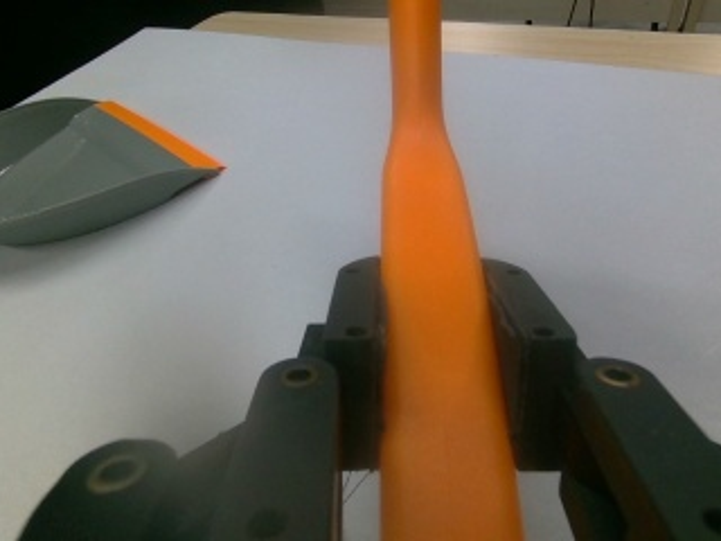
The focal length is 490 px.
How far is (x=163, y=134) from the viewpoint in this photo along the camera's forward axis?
0.353 metres

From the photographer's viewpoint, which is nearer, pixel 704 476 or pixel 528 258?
pixel 704 476

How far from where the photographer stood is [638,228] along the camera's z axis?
20.8cm

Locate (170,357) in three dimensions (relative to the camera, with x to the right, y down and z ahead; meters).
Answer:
(-0.081, 0.037, 0.214)

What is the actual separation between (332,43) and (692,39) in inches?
10.88

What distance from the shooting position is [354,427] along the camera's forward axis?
7.7cm

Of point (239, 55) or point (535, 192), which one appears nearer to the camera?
point (535, 192)

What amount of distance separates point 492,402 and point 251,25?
0.551 meters

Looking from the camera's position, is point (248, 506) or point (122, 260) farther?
point (122, 260)

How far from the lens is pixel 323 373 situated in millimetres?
71

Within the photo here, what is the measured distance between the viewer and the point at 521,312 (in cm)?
8.0

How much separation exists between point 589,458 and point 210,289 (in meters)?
0.202

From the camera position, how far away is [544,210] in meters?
0.228

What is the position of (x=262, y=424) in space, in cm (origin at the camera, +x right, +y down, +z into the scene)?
(-1.2, 1.9, 6.1)

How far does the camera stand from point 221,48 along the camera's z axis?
1.489 ft

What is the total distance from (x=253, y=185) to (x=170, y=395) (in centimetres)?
13.5

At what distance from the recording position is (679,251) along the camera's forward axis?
19.5 cm

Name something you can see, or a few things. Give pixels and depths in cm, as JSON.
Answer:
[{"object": "dustpan", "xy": [46, 170], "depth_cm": 35.2}]
